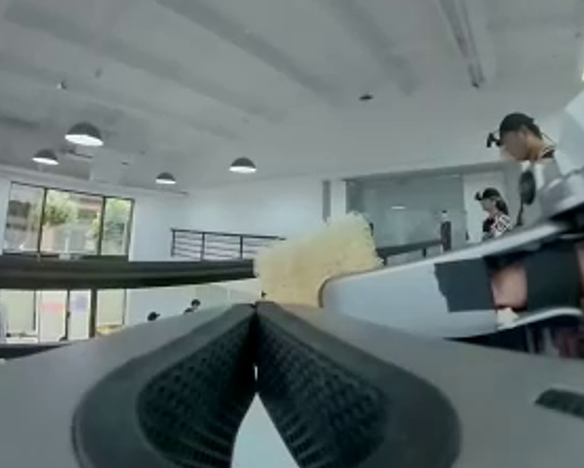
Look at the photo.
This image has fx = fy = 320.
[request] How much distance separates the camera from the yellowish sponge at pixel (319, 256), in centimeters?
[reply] 17.5
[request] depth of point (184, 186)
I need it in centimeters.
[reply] 634.2
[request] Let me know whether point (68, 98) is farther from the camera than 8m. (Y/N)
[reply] N.
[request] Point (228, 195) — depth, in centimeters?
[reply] 619.1
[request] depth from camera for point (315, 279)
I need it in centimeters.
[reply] 17.3
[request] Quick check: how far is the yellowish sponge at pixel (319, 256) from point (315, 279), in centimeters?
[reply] 1.3
